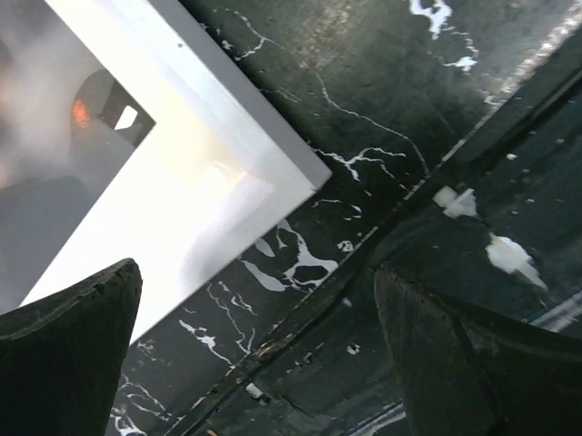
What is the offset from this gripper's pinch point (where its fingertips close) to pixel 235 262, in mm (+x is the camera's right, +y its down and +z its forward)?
(-17, 5, 63)

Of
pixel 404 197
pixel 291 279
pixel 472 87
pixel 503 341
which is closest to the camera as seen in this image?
pixel 503 341

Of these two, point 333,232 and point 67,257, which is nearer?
point 333,232

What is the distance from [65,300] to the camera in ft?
0.32

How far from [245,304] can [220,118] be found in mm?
104

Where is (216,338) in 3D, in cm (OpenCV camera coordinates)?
(-4.5, 7.3, 23.5)

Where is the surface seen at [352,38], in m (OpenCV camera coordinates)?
(0.024, -0.071, 0.157)

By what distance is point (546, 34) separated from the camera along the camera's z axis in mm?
142

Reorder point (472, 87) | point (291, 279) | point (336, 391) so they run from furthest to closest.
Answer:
point (336, 391) > point (291, 279) > point (472, 87)

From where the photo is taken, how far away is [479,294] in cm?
18.4

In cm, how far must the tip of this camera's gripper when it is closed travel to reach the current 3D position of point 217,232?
5.9

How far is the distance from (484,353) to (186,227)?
0.16 m

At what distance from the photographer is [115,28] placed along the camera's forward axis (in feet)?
0.56

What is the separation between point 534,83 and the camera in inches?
5.84

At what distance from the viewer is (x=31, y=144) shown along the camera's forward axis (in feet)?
0.69

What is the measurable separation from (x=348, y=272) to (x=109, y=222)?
5.33 inches

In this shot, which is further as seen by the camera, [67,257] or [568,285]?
[67,257]

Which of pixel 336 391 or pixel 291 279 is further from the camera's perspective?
pixel 336 391

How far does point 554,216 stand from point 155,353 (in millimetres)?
235

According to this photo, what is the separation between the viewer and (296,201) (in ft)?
0.58

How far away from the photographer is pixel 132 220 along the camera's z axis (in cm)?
21.2

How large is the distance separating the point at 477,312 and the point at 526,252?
0.09 metres

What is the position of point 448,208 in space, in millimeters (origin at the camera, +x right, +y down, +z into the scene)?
(68, -4, 174)

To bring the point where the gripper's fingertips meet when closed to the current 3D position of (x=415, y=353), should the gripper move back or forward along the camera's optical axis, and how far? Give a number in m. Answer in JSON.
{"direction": "back", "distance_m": 0.034}

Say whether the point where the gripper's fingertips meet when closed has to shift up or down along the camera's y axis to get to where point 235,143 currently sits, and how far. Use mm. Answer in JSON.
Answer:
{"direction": "up", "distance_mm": 53}

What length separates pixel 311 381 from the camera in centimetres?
23.1

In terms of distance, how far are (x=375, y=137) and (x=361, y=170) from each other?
15 millimetres
